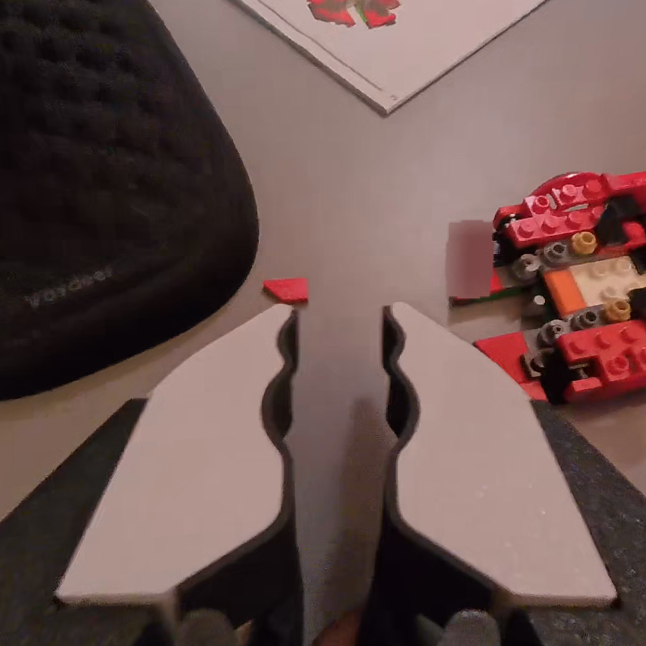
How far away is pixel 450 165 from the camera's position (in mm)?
198

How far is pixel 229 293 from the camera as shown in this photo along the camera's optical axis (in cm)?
17.2

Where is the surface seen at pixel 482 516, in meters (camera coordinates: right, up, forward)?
(0.022, -0.027, 0.070)

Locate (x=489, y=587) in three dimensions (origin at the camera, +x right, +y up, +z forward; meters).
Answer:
(0.021, -0.033, 0.061)

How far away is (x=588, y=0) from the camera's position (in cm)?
23.9

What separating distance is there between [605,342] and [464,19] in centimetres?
16.8

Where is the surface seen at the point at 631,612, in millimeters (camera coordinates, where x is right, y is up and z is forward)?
(36, -34, 58)

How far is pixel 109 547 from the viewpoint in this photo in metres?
0.068

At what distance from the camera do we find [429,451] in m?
0.081

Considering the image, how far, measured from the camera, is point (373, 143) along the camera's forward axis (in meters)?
0.203

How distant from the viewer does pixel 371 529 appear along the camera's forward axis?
0.141 m

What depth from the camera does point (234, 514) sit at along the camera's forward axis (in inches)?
2.84

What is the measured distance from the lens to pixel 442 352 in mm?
104
